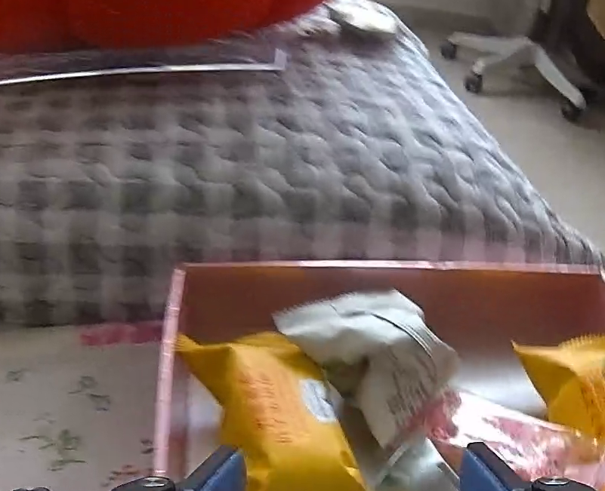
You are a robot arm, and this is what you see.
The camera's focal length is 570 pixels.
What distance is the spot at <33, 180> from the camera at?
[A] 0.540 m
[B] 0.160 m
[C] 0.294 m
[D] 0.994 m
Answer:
C
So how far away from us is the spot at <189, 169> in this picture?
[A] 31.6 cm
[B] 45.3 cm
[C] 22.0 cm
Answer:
A
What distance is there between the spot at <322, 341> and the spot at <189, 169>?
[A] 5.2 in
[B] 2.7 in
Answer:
A
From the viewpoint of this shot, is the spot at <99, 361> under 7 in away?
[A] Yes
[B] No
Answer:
B
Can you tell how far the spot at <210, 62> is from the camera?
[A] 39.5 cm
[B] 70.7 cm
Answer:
A
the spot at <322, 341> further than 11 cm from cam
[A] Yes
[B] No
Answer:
A
